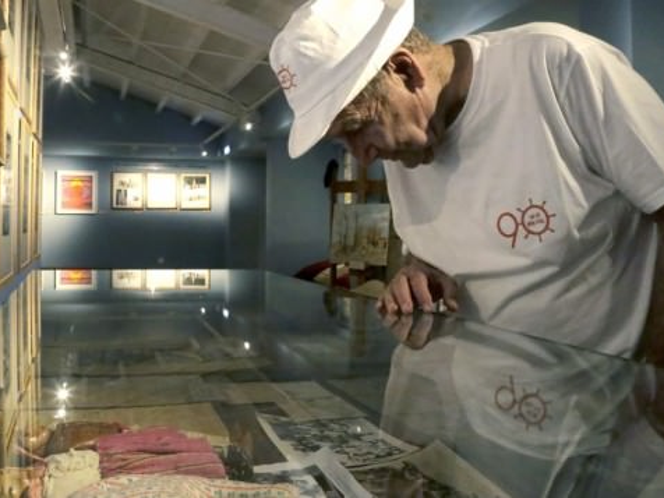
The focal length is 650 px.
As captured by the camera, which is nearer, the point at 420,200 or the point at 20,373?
the point at 20,373

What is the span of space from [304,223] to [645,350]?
7969 millimetres

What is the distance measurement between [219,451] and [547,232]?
70 cm

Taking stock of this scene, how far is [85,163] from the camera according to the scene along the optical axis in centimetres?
1098

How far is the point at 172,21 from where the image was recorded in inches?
244

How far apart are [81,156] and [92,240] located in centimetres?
144

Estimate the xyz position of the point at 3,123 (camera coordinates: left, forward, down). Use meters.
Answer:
(0.94, 1.82, -0.36)

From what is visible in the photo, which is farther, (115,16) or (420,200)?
(115,16)

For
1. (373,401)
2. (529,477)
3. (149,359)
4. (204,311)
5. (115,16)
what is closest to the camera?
(529,477)

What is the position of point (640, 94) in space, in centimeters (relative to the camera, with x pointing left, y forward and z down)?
(-44, 97, -22)

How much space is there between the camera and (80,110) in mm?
10408

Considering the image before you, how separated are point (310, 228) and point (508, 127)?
7.90 metres

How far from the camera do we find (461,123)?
3.73 ft

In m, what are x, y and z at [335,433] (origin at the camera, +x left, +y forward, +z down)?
(0.00, 0.60, 0.17)

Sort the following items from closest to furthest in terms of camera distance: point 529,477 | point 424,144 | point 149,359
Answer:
point 529,477
point 149,359
point 424,144

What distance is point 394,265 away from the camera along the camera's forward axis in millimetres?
5034

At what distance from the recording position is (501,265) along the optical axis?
112 cm

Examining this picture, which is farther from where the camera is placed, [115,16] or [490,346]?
[115,16]

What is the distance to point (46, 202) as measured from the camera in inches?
423

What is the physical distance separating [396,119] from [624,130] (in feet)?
1.07

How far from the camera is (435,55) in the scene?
109 cm

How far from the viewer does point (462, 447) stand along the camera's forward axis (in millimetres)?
568

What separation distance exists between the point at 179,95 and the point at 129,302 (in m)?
7.38
